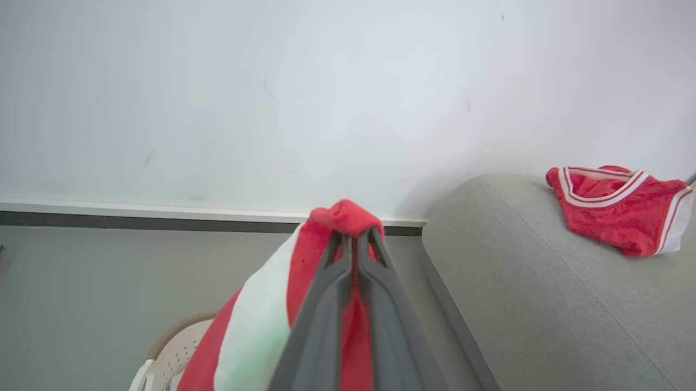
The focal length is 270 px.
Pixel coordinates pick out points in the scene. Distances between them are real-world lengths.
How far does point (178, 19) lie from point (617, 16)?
858mm

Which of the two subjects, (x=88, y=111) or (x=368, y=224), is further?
(x=88, y=111)

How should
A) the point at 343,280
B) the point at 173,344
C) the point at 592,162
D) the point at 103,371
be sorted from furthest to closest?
the point at 592,162 > the point at 103,371 > the point at 173,344 > the point at 343,280

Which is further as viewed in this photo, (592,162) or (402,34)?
(592,162)

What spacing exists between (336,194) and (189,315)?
40.6 centimetres

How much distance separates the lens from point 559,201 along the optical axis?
502 millimetres

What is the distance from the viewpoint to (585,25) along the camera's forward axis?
20.87 inches

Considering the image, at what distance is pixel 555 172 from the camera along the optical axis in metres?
0.513

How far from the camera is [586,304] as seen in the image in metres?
0.367

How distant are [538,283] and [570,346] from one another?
0.311 feet

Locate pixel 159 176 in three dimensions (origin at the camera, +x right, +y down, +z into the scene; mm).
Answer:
(-387, -64, 534)

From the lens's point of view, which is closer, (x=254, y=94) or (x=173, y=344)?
(x=173, y=344)

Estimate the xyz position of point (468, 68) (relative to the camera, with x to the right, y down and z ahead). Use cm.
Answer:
(24.8, -28.8, 54.1)

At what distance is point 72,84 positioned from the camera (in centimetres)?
39.5

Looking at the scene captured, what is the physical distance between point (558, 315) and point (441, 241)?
0.864 feet

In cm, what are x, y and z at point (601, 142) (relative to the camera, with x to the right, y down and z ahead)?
(77.7, -20.2, 78.6)

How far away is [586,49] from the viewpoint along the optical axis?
568mm

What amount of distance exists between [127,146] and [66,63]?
5.89 inches

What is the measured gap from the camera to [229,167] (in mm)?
561

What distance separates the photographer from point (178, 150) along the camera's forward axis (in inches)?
20.06

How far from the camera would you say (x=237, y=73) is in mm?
448

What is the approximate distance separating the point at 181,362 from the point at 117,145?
401mm

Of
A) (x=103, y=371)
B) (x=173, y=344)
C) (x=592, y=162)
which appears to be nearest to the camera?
(x=173, y=344)
